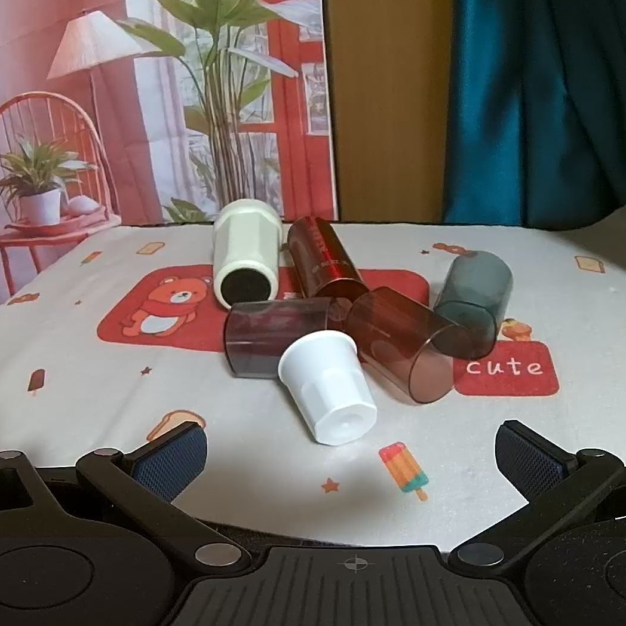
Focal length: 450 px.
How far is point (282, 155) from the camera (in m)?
0.844
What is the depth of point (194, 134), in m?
0.812
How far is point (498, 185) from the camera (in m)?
0.623
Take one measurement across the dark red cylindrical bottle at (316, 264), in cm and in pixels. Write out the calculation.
Real size ~ 5.7 cm
Endpoints: (297, 276), (344, 249)
Size in the image = sqrt((344 - 297)**2 + (276 - 249)**2) = 54 px
